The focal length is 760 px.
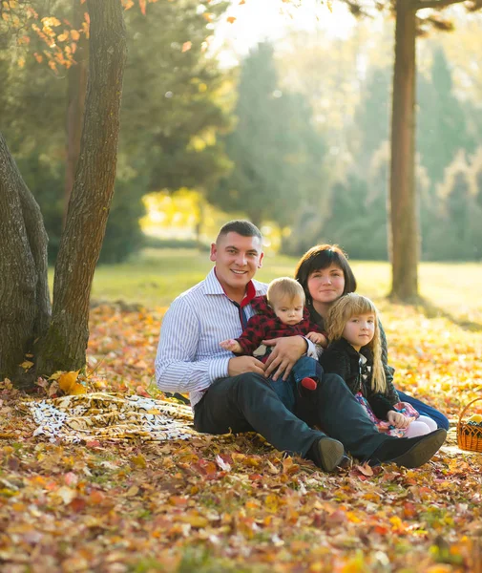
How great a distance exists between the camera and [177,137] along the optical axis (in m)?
24.4

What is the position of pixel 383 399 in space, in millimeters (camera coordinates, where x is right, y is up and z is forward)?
(959, -763, 5145)

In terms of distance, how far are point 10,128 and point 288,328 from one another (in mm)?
9822

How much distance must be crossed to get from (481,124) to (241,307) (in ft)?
163

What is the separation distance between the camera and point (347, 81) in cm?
6119

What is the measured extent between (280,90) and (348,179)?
7.95 m

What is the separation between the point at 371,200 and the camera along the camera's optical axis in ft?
140

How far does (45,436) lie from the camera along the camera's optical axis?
4.77 meters

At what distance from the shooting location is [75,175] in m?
6.09

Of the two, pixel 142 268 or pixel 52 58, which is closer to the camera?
pixel 52 58

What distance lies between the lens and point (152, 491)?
385cm

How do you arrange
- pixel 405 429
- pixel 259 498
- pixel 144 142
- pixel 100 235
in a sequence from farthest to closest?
pixel 144 142 → pixel 100 235 → pixel 405 429 → pixel 259 498

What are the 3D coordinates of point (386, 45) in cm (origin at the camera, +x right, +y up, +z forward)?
(1144, 1901, 6016)

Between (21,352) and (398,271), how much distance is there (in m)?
10.5

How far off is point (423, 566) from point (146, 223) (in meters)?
46.4

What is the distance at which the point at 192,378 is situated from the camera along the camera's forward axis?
475 cm

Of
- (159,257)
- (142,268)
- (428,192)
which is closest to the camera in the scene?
(142,268)

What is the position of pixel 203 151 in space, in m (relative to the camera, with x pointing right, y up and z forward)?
(-1.31, 4.77, 26.94)

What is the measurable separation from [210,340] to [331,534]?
1866 millimetres

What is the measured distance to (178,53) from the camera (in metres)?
15.4

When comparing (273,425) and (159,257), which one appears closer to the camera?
(273,425)

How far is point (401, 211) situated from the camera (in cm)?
1484

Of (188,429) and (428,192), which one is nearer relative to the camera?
(188,429)
